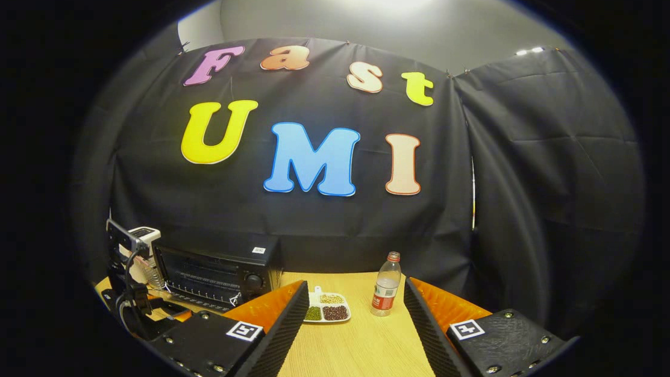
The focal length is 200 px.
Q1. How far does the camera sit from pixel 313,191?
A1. 0.646 m

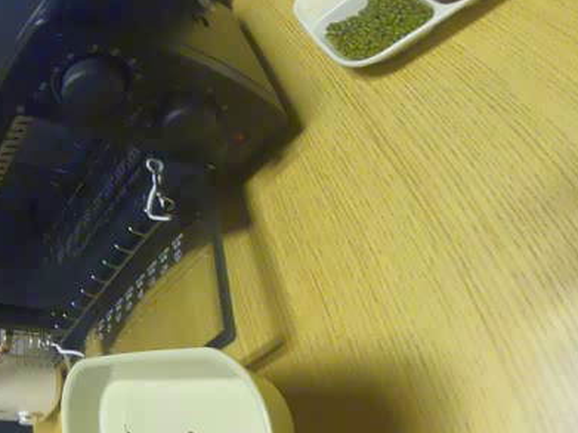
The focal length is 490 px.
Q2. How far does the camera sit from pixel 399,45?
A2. 0.266 m

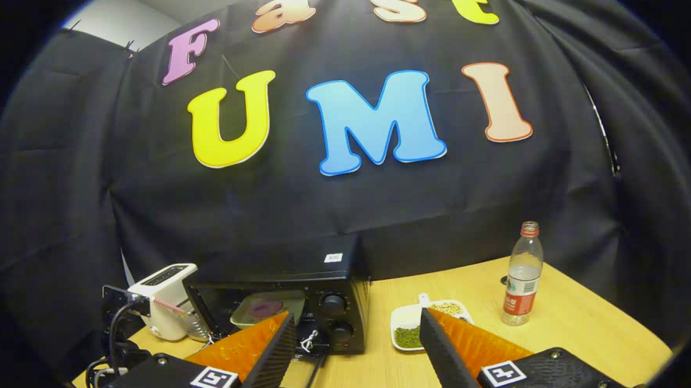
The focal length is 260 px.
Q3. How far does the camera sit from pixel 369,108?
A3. 0.572 m

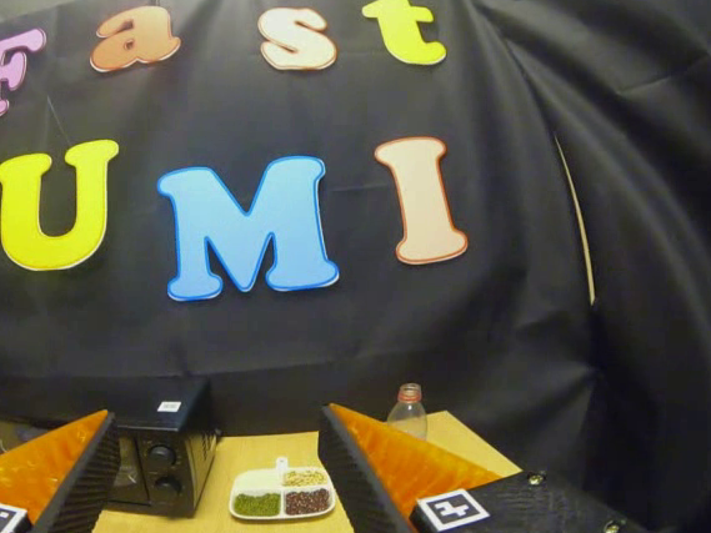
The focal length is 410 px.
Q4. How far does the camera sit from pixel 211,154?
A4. 0.684 m

